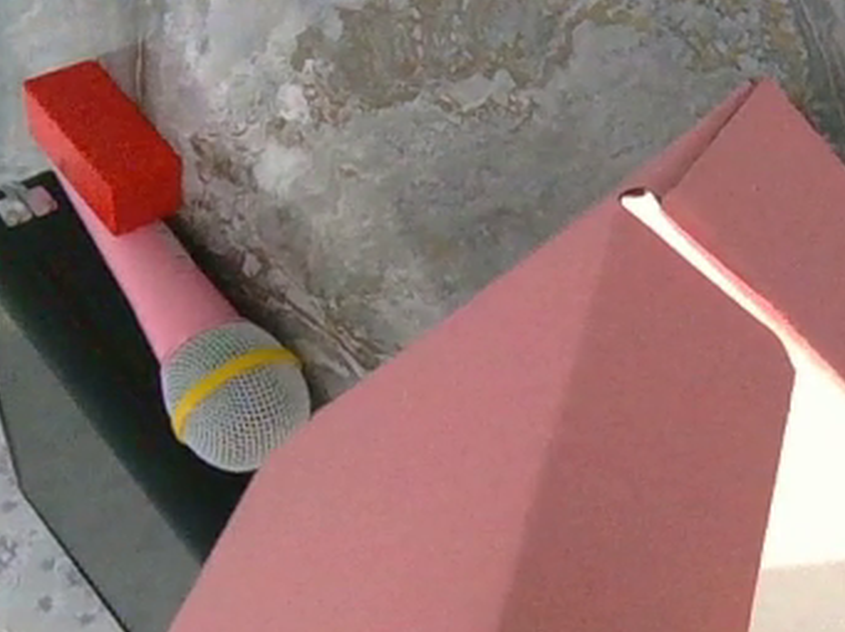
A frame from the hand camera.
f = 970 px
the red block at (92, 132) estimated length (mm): 68
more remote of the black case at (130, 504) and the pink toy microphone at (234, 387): black case
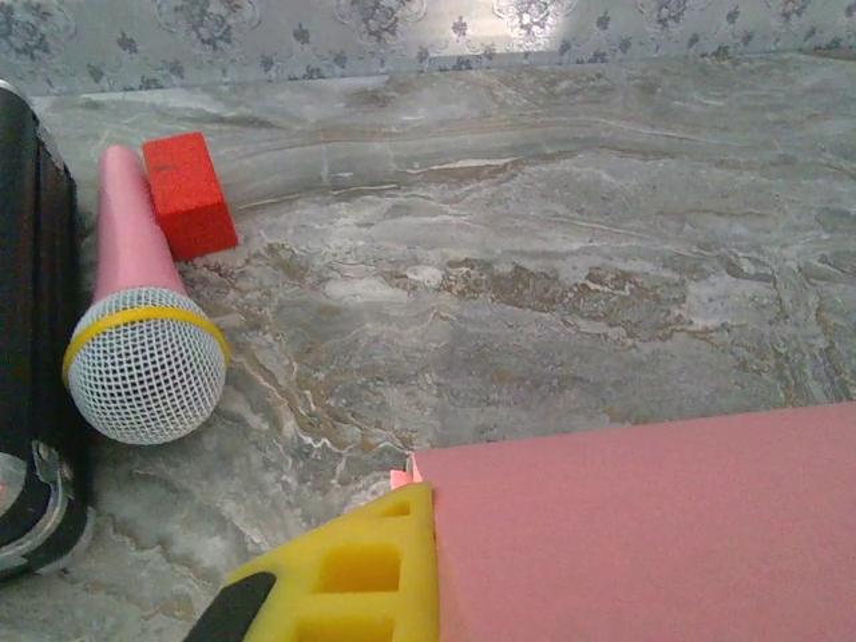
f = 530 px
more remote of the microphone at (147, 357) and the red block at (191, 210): red block
